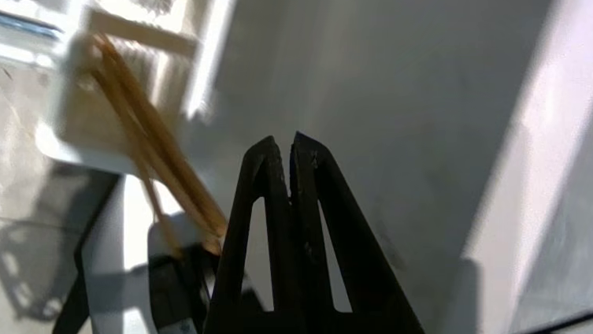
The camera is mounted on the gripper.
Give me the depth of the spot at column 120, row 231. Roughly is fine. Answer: 62 centimeters
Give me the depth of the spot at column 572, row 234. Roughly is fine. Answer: 121 centimeters
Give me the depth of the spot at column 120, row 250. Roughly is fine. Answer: 63 centimeters
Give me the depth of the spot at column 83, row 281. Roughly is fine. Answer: 65 centimeters
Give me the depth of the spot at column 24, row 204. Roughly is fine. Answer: 80 centimeters
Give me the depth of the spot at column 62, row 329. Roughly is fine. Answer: 65 centimeters
